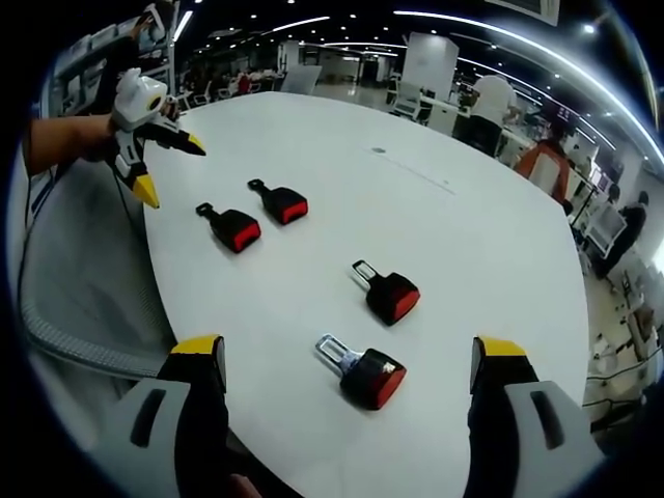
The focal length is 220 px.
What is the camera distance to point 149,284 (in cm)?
23.0

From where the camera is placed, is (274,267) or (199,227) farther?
(199,227)

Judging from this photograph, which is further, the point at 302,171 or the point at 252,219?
the point at 302,171

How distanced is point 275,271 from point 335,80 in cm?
606.1

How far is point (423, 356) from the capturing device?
0.212m

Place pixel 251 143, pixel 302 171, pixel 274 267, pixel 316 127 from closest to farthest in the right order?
pixel 274 267, pixel 302 171, pixel 251 143, pixel 316 127

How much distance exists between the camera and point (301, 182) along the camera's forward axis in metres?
0.443

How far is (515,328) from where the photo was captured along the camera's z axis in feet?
0.772

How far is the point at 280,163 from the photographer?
49.8 cm

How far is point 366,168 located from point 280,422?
53.7 cm

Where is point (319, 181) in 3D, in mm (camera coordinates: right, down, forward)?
(-41, -145, 454)

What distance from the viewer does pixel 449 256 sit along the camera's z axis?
0.330 m

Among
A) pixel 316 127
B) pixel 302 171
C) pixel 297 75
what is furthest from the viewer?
pixel 297 75

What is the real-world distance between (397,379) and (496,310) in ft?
0.667

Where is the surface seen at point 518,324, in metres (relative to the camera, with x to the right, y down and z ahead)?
(0.277, 0.115, 0.241)

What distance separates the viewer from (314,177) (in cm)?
46.3

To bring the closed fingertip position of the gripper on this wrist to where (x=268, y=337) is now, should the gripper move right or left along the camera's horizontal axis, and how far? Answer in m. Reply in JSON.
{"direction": "left", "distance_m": 0.079}

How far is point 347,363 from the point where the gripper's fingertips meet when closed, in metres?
0.084

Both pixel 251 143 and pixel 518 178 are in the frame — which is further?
pixel 518 178

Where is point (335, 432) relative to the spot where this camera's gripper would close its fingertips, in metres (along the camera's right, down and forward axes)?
(-0.007, 0.106, 0.025)

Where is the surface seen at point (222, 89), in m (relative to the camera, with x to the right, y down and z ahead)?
(-2.151, -2.965, 2.875)

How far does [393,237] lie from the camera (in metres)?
0.349

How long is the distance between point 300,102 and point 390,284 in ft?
4.469

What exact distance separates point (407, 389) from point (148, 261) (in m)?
0.395

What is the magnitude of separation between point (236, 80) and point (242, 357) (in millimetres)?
4722

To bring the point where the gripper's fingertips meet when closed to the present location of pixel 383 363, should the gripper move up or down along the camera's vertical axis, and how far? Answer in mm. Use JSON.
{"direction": "down", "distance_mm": 39}

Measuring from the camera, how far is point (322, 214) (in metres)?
0.371
